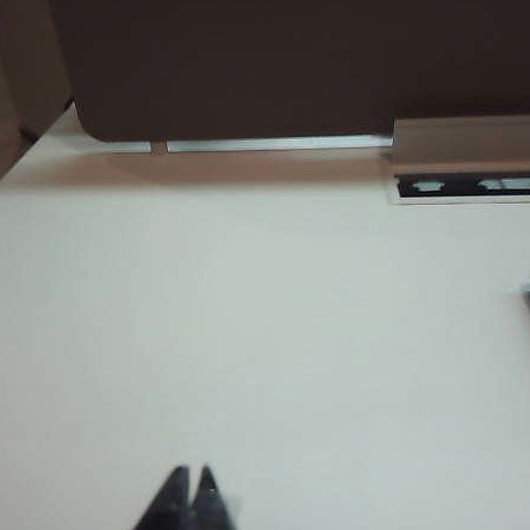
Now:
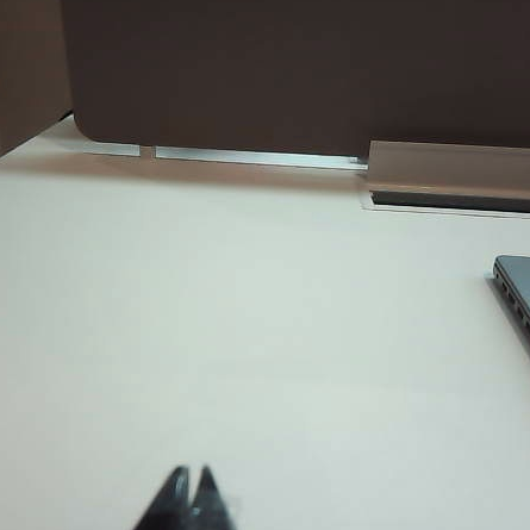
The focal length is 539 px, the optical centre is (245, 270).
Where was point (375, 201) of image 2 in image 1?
[402, 191]
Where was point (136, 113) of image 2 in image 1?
[142, 109]
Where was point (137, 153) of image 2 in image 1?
[148, 149]
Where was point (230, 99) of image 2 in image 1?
[239, 87]
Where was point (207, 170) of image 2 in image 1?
[222, 165]
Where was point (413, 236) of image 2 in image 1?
[444, 239]
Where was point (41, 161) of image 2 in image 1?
[51, 169]
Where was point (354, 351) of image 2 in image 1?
[385, 409]
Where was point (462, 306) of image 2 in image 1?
[498, 336]
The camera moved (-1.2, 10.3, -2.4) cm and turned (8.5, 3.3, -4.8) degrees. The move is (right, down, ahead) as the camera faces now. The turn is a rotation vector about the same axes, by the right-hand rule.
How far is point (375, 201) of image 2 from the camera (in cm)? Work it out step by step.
Same point in image 1: (402, 191)
Lens distortion: small
Corrected for the turn = (402, 191) rotated by (-8.5, -3.3, 4.8) degrees = (370, 284)
Shift in y = 284 - 201 = 83 px
Pixels from centre = 284 - 270 = 14 px
Depth = (focal length * move down - pixels from centre * move ahead) / shift = (539 * 10.3 - 14 * (-2.4)) / 83 = (5551.7 - (-33.6)) / 83 = 5585.3 / 83 = 67.3 cm
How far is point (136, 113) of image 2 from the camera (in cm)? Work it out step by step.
Same point in image 1: (142, 109)
Lens distortion: small
Corrected for the turn = (142, 109) rotated by (-8.5, -3.3, 4.8) degrees = (124, 183)
Shift in y = 183 - 113 = 70 px
Pixels from centre = 183 - 270 = -87 px
Depth = (focal length * move down - pixels from centre * move ahead) / shift = (539 * 10.3 - (-87) * (-2.4)) / 70 = (5551.7 - 208.8) / 70 = 5342.9 / 70 = 76.3 cm
